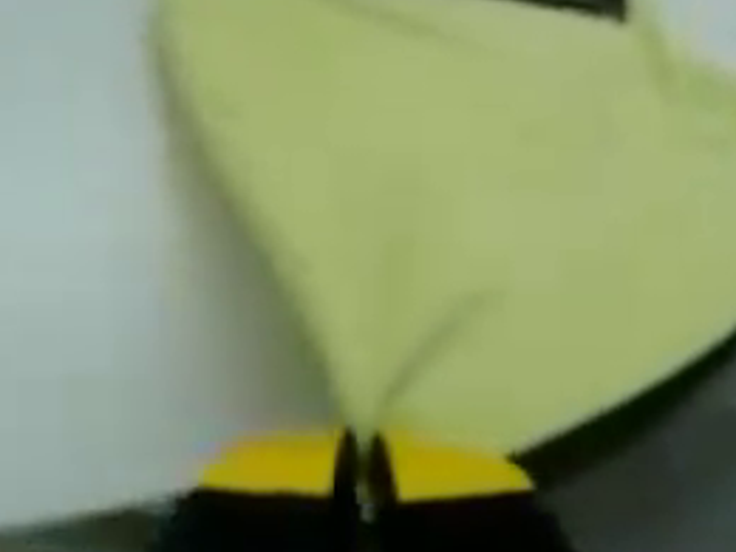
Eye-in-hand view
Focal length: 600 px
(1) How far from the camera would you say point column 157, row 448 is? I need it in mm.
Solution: approximately 179 mm
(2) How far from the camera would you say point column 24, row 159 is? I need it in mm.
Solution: approximately 186 mm
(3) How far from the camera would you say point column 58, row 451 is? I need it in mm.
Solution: approximately 165 mm
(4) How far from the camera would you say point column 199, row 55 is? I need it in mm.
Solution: approximately 216 mm
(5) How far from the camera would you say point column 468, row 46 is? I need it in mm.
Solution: approximately 265 mm
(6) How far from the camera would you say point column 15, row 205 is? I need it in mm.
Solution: approximately 181 mm
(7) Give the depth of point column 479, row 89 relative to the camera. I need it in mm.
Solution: approximately 252 mm
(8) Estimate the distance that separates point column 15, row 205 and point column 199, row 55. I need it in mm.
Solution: approximately 92 mm
